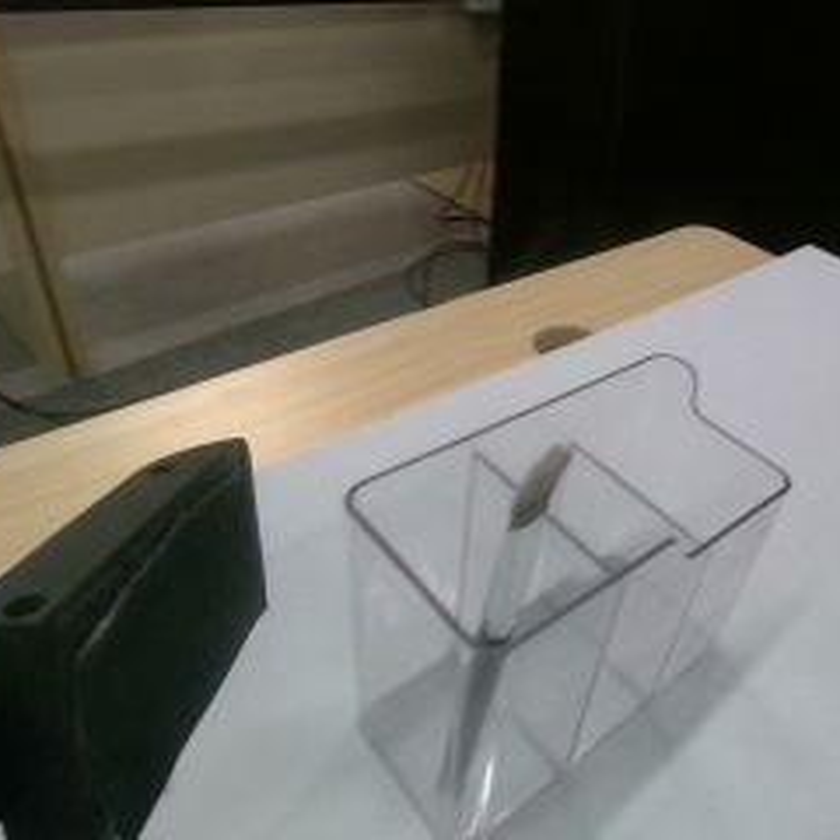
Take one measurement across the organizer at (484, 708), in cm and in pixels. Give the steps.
True size ~ 14.5 cm
Opposite edges: (360, 707), (720, 428)
Size in the image = sqrt((720 - 360)**2 + (707 - 428)**2) = 455 px
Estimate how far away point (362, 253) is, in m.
1.866
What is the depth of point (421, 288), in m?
1.854
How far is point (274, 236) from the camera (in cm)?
178.6
